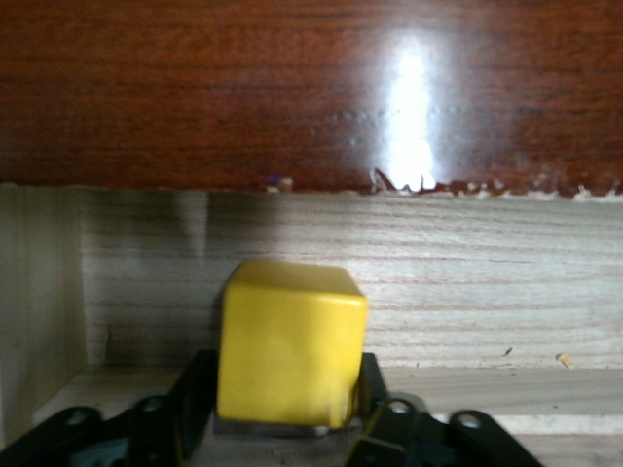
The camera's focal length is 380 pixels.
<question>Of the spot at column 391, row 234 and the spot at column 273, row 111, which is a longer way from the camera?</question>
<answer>The spot at column 391, row 234, it's more distant.</answer>
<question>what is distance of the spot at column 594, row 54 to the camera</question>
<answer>90mm or so.</answer>
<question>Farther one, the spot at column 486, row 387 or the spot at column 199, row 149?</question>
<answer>the spot at column 486, row 387</answer>
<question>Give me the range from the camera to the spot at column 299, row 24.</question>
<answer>Somewhere near 83mm.</answer>
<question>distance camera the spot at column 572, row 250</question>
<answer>Somewhere near 188mm.</answer>
